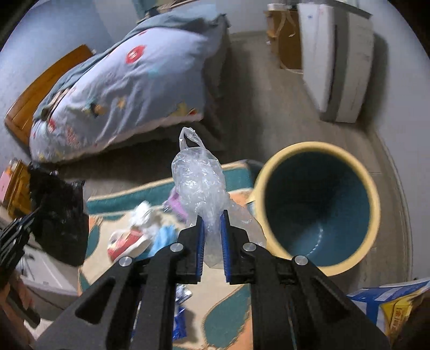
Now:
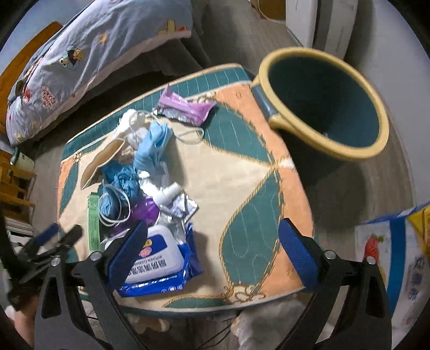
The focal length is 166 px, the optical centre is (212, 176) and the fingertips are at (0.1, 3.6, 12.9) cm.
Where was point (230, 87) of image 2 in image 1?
[232, 194]
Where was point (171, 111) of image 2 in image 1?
[178, 213]
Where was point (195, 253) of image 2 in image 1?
[184, 324]
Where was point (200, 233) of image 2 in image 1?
[190, 311]
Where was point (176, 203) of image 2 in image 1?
[175, 291]
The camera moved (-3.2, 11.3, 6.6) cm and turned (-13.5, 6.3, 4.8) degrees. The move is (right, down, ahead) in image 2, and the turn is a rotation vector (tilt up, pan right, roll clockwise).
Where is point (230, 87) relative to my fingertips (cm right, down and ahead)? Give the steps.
Match in image 1: (232, 194)
Lens distortion: too large to triangulate
Depth ≈ 25.9 cm
Right of the camera ≈ 3.2 cm
Down from the camera ≈ -15.5 cm
From the fingertips = (right, down, depth) − fingertips = (3.2, -15.5, 25.9) − (0.1, 3.6, 12.9) = (3.1, -19.1, 13.0) cm
Would closing now pinch that exact spot? no
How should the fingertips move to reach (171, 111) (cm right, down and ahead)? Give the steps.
Match in image 1: (178, 213)
Lens distortion: too large to triangulate
Depth ≈ 25.2 cm
Right of the camera ≈ -6.9 cm
Down from the camera ≈ -10.6 cm
From the fingertips = (right, down, depth) − fingertips = (-6.9, -10.6, 25.2) − (0.1, 3.6, 12.9) = (-7.0, -14.2, 12.3) cm
Would closing now pinch that exact spot? no
